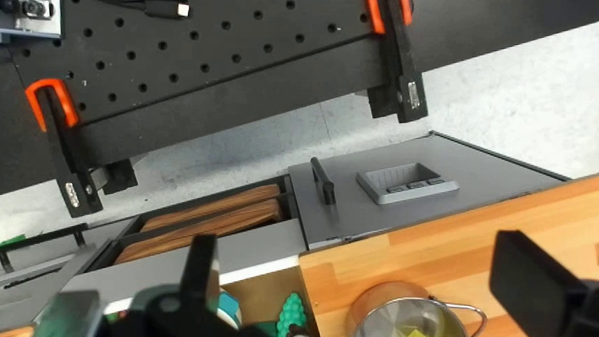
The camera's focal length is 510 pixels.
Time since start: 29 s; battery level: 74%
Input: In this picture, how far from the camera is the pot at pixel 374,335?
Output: 56.6 cm
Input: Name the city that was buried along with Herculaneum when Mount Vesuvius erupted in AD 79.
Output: Pompeii
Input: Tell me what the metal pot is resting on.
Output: The metal pot is on a light wooden countertop.
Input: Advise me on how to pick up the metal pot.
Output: Grip it by its handle and keep it level so that anything inside doesn't spill.
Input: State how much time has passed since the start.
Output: 29 seconds have passed since the start.
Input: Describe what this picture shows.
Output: Seen from above, a black perforated worktop with two orange-and-black clamps stands across a pale floor from grey cabinets, an open drawer and a wooden countertop holding a metal pot, with dark gripper parts at the bottom edge.
